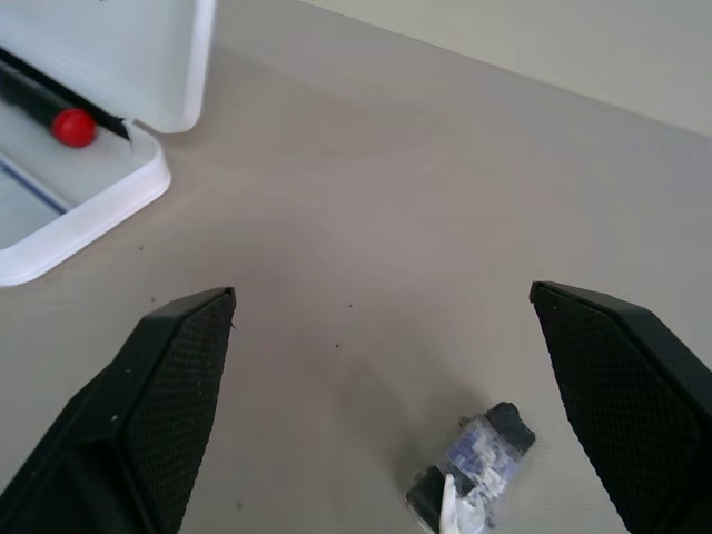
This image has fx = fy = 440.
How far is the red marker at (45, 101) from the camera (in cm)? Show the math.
Actual span ≈ 1.6 cm
Edge pixels: (35, 119), (51, 92)
Span in pixels = √((51 - 35)² + (119 - 92)²) = 31 px
Depth = focal length × actual span / span in pixels = 440 × 1.6 / 31 = 22.7 cm
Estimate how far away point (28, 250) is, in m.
0.16
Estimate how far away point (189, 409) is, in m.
0.07
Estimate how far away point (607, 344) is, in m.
0.07
